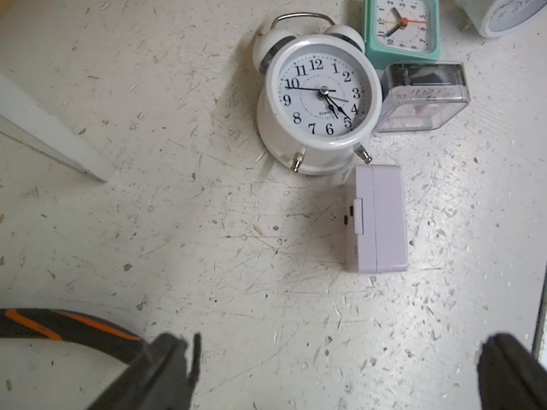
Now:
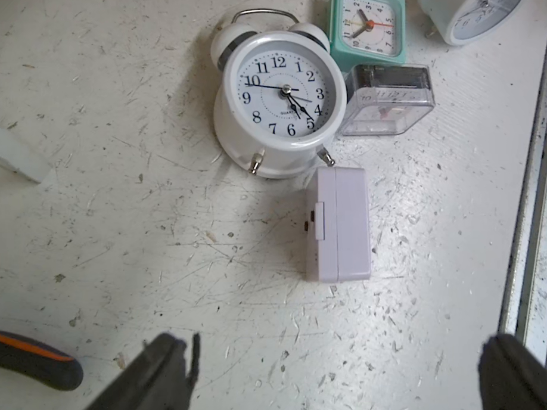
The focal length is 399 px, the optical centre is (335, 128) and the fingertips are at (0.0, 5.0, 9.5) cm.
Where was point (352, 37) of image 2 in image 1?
[386, 36]
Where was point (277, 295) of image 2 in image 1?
[320, 284]
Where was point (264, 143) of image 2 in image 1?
[304, 143]
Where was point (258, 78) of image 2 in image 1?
[297, 80]
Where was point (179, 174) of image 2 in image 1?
[227, 172]
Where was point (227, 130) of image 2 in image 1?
[270, 131]
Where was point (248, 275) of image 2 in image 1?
[292, 265]
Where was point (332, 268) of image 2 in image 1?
[370, 261]
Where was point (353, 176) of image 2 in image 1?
[389, 173]
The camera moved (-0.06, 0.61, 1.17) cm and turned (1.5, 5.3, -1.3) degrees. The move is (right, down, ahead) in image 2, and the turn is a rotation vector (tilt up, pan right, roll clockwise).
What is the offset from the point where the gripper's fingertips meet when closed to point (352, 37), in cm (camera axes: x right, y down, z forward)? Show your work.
Match in image 1: (386, 36)
Lens distortion: small
Corrected for the turn = (386, 36) rotated by (-1.5, -5.3, 1.3) degrees = (351, 48)
Parallax in y = 48 - 37 = 11 px
Pixels from centre = 48 - 128 = -80 px
Depth = (focal length * move down - pixels from centre * move ahead) / parallax = (399 * 0.61 - (-80) * 1.17) / 11 = (243.39 - (-93.6)) / 11 = 336.99 / 11 = 30.6 cm
Right of the camera ≈ 1.3 cm
Down from the camera ≈ -6.5 cm
From the fingertips = (right, down, depth) - fingertips = (1.3, -6.5, 30.6) - (0.0, 5.0, 9.5) = (1.3, -11.5, 21.1) cm
Between the fingers? no
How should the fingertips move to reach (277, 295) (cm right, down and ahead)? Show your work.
Match in image 1: (320, 284)
Lens distortion: small
Corrected for the turn = (320, 284) rotated by (-1.5, -5.3, 1.3) degrees = (279, 297)
Parallax in x = 279 - 277 = 2 px, too small to triangulate
Depth ≈ 25.4 cm
Right of the camera ≈ -3.7 cm
Down from the camera ≈ 9.9 cm
From the fingertips = (right, down, depth) - fingertips = (-3.7, 9.9, 25.4) - (0.0, 5.0, 9.5) = (-3.7, 4.9, 15.9) cm
Between the fingers? no
